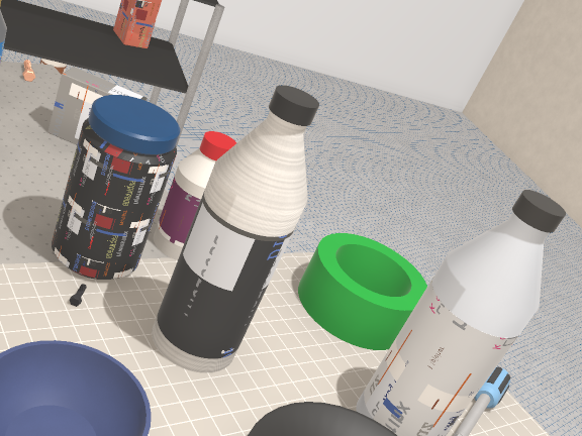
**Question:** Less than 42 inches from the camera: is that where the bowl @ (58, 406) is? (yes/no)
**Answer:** yes

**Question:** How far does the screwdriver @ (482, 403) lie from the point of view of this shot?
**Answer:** approx. 23.5 inches

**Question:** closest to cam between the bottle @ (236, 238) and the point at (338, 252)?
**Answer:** the bottle @ (236, 238)

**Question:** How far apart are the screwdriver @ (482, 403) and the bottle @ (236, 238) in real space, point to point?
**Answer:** approx. 11.0 inches

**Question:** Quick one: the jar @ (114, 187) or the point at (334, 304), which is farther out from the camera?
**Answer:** the point at (334, 304)

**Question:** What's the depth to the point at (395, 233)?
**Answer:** approx. 115.3 inches

